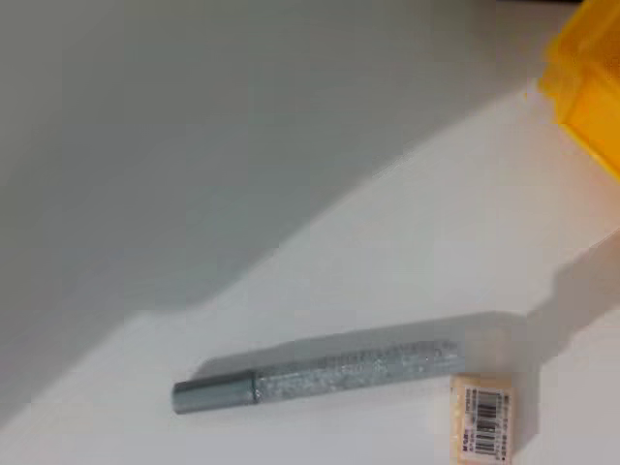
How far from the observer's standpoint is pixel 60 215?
0.274 m

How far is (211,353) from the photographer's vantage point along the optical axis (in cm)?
25.2

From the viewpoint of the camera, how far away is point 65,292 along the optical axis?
265 millimetres

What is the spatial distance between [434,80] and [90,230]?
0.570ft

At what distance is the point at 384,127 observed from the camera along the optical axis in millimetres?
272

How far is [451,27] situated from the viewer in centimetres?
28.4

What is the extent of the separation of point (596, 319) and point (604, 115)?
86 mm

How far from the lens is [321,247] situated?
259 millimetres

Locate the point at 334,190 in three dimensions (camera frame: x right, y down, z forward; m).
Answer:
(0.008, -0.020, 0.266)

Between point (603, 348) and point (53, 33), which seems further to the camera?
point (53, 33)

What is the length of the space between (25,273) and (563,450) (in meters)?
0.241

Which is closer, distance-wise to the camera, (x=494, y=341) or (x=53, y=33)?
(x=494, y=341)

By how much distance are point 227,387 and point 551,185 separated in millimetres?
164

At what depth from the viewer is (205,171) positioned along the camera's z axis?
0.274 meters

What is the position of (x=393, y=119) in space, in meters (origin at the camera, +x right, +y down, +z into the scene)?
(0.036, -0.053, 0.273)

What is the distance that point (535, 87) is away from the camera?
0.271m

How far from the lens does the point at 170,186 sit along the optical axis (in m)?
0.273

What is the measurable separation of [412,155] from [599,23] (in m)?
0.096

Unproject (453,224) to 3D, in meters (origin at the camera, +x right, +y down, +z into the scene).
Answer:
(0.060, -0.004, 0.257)

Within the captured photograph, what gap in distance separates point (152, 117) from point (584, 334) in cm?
21.6
